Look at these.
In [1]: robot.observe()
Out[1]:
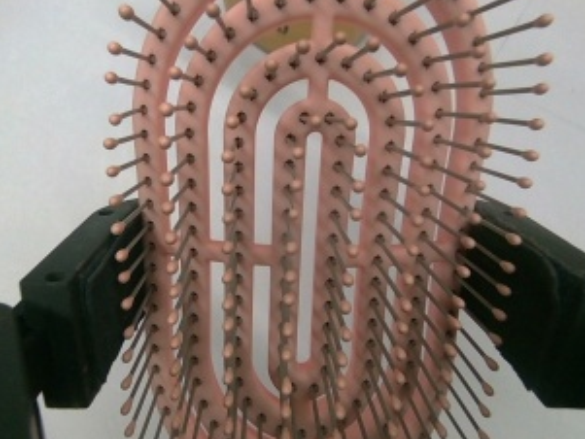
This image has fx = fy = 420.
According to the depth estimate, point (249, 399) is 89 millimetres from the camera.
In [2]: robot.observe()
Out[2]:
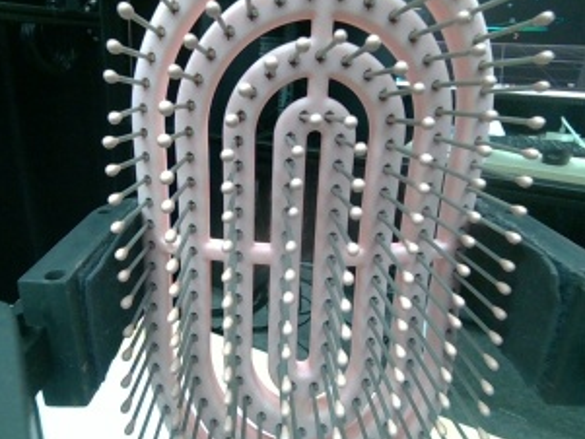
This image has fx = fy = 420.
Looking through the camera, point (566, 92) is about 1267 millimetres away.
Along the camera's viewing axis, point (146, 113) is 83 millimetres out.
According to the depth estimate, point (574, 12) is 1203 millimetres from the camera.
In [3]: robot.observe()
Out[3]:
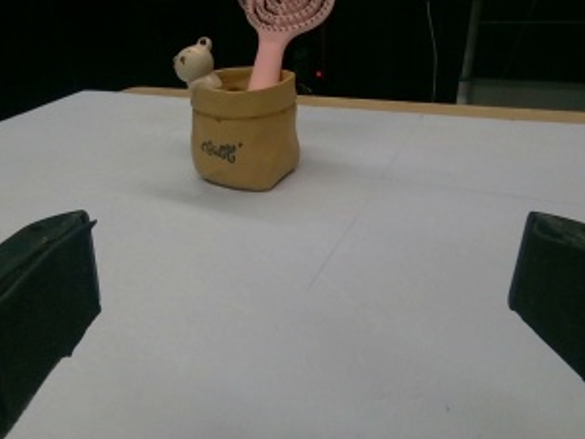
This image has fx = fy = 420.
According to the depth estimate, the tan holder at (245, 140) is 295 millimetres from the camera.
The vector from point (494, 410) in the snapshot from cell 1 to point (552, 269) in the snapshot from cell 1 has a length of 132 millimetres.
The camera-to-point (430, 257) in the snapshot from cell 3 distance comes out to 239 millimetres.
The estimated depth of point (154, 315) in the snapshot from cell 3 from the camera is 212 millimetres.
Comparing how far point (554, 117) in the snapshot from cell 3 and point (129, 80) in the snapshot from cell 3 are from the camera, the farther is point (129, 80) in the snapshot from cell 3.
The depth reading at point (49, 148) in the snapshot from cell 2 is 1239 millimetres.
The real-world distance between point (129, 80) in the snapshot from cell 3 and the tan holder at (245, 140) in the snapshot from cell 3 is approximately 1466 millimetres.
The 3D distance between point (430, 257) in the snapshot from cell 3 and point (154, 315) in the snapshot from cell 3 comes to 152 millimetres.
